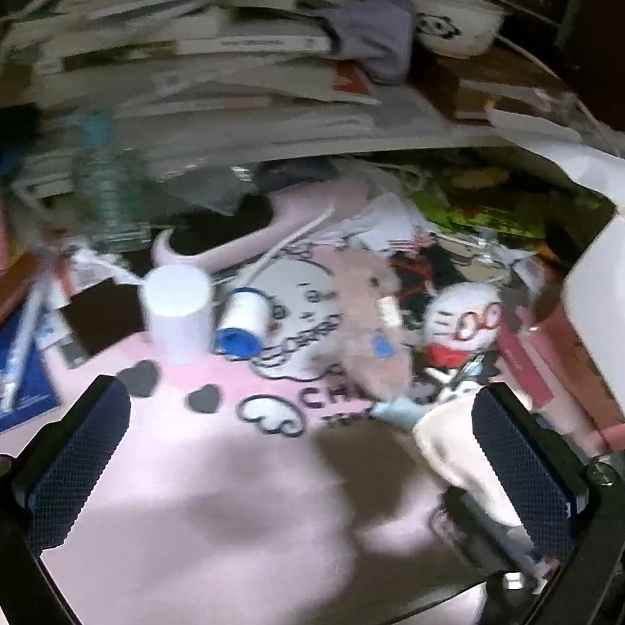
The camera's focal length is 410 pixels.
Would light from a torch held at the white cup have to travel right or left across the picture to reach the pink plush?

Right

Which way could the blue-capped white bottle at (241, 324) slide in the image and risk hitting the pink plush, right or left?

Right

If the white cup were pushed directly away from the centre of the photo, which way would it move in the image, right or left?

Left

